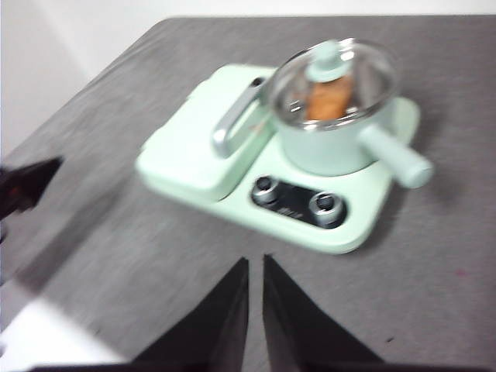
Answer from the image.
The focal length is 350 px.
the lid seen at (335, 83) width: 9.7 cm
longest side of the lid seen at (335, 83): 15.0 cm
